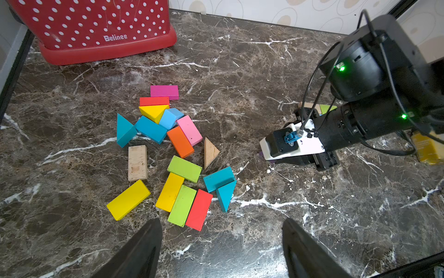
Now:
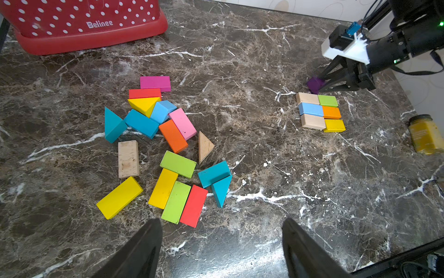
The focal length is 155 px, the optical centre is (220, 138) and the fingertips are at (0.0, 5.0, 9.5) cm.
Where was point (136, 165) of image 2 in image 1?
[144, 169]
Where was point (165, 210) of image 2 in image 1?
[171, 213]
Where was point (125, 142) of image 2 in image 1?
[135, 146]
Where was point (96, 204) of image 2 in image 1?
[106, 206]
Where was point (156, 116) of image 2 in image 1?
[164, 123]
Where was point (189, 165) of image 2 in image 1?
[195, 170]
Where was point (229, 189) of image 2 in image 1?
[233, 195]
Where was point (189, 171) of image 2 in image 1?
[195, 176]
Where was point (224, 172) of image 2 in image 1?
[229, 178]
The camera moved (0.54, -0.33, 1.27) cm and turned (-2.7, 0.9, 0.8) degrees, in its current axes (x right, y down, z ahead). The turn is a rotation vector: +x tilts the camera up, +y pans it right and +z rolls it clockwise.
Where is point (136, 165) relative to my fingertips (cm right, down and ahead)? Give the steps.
In image 1: (144, 169)
Lens distortion: small
Corrected for the turn = (144, 169) rotated by (2.7, -0.9, -0.8) degrees = (142, 163)
Parallax in x = 142 - 136 = 6 px, too small to triangulate
Depth by eye ≈ 27.1 cm
Right of the camera ≈ -14.6 cm
Down from the camera ≈ 4.3 cm
Offset = (right, down, depth) - fingertips = (-14.6, 4.3, 27.1) - (0.0, 5.0, 9.5) = (-14.6, -0.7, 17.6) cm
Would closing now pinch that exact spot? no
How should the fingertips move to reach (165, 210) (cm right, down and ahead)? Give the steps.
In image 1: (171, 213)
Lens distortion: small
Corrected for the turn = (171, 213) rotated by (2.7, -0.9, -0.8) degrees = (170, 205)
Parallax in x = 170 - 165 = 5 px, too small to triangulate
Depth by eye ≈ 25.8 cm
Right of the camera ≈ -9.0 cm
Down from the camera ≈ 11.2 cm
Offset = (right, down, depth) - fingertips = (-9.0, 11.2, 25.8) - (0.0, 5.0, 9.5) = (-9.0, 6.2, 16.3) cm
Would closing now pinch that exact spot? no
